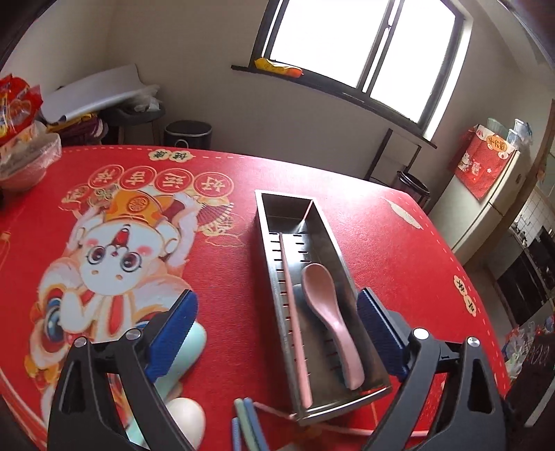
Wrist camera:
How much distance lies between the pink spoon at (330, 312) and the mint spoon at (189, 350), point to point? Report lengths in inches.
5.7 inches
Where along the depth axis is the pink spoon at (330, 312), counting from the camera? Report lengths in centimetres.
21.1 centimetres
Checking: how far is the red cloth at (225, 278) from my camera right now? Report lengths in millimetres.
234 millimetres
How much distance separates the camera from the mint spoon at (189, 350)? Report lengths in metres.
0.150 metres
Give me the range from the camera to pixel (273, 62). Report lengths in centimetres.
87.9 centimetres
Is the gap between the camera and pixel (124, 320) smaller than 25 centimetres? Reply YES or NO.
YES
